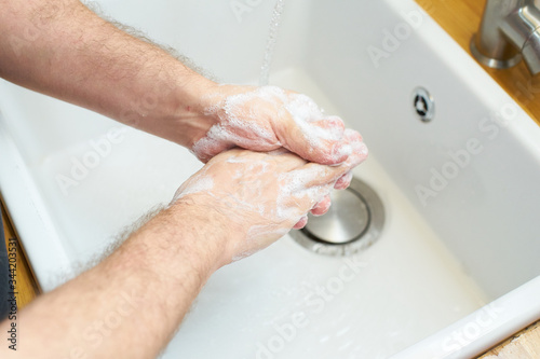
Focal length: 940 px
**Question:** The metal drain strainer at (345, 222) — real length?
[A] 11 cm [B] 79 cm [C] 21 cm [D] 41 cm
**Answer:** [A] 11 cm

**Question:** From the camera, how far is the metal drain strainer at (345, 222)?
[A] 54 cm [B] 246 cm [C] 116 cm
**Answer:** [C] 116 cm

